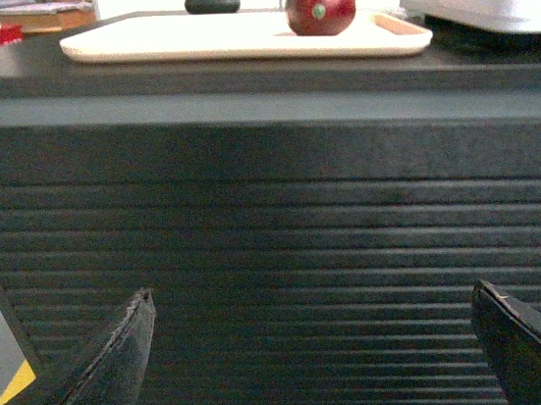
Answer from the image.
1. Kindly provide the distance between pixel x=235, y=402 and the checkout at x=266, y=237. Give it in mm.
219
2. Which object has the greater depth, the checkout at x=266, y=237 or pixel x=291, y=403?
pixel x=291, y=403
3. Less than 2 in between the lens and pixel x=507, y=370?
nope
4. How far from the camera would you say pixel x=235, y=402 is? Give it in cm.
43.1
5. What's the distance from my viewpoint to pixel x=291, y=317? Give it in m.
0.375
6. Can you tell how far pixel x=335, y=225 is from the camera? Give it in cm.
32.5
